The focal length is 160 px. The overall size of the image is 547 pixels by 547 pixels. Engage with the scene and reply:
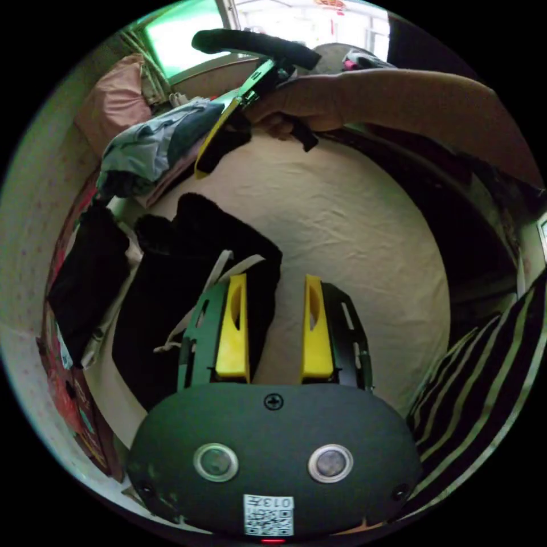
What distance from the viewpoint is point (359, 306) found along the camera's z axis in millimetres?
182
